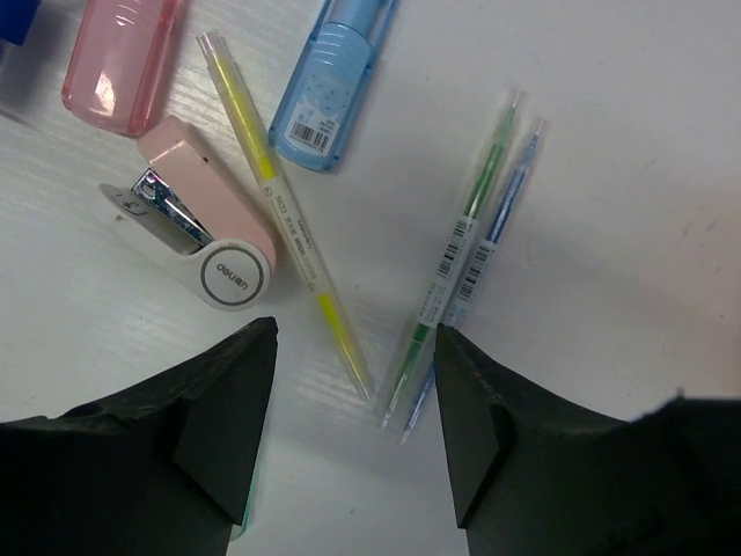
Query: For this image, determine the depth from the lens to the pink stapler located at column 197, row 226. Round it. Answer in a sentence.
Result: It's roughly 16 centimetres from the lens.
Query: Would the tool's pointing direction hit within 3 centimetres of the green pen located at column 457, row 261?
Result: no
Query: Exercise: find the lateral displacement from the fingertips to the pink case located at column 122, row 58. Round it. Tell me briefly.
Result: 8 centimetres left, more or less.
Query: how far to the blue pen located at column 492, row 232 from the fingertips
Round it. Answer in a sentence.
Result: The fingertips are 8 centimetres from the blue pen located at column 492, row 232.
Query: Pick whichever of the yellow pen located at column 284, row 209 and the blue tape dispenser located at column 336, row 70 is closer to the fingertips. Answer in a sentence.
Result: My pick is the yellow pen.
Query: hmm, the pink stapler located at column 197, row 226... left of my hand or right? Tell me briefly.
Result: Hmm, left.
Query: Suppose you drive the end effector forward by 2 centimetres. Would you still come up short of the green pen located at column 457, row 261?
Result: yes
